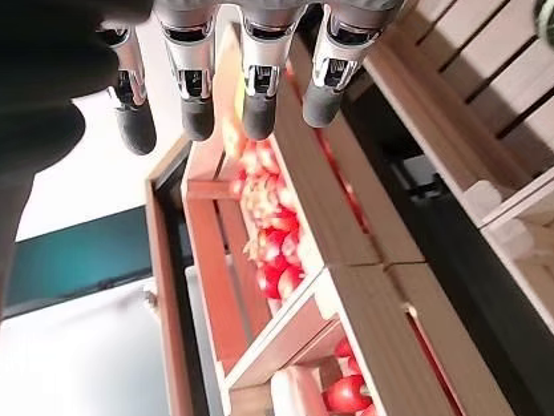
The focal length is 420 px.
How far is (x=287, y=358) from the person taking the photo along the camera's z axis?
0.582 m

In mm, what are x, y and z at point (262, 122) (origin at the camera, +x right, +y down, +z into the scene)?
(-7, -37, 189)

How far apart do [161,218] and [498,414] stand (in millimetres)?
770

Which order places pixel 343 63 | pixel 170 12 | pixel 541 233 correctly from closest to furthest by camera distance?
pixel 170 12 < pixel 343 63 < pixel 541 233

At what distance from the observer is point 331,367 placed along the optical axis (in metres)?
0.616

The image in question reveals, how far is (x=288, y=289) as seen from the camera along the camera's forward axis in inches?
25.95

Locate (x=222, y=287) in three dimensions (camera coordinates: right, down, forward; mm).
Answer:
(-111, 161, 834)

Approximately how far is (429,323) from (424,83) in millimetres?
415

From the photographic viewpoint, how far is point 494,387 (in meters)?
0.428

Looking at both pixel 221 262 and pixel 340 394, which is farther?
pixel 221 262

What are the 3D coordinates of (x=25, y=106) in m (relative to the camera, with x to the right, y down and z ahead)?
(-0.036, -0.015, 0.059)

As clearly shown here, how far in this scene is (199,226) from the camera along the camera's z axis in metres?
0.915

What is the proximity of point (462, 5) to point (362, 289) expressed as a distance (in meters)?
0.480

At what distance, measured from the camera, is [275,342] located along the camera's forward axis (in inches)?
20.65

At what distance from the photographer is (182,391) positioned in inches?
28.81

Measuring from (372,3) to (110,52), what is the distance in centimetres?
6.3

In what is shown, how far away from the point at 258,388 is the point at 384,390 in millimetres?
375

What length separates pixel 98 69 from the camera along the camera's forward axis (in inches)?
2.77

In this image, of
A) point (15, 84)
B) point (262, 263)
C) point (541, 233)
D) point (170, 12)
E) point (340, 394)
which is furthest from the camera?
point (262, 263)

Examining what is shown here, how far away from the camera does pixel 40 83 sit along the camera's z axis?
2.34 inches

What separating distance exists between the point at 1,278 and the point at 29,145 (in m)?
0.026

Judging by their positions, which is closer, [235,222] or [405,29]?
[405,29]

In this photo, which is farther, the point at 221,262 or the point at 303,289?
the point at 221,262
